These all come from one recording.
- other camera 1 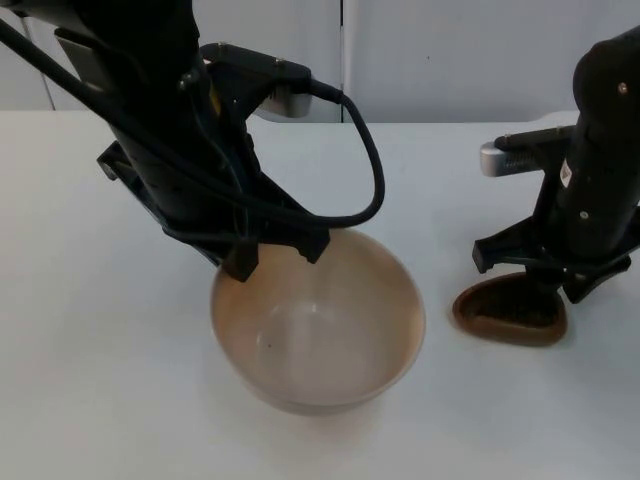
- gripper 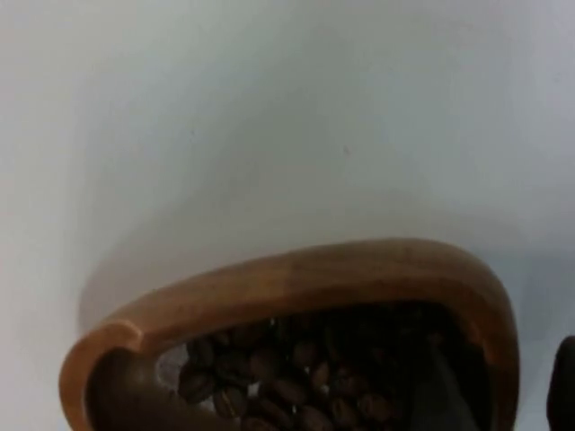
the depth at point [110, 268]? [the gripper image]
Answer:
0.129 m
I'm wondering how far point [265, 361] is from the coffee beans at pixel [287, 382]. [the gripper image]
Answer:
0.007 m
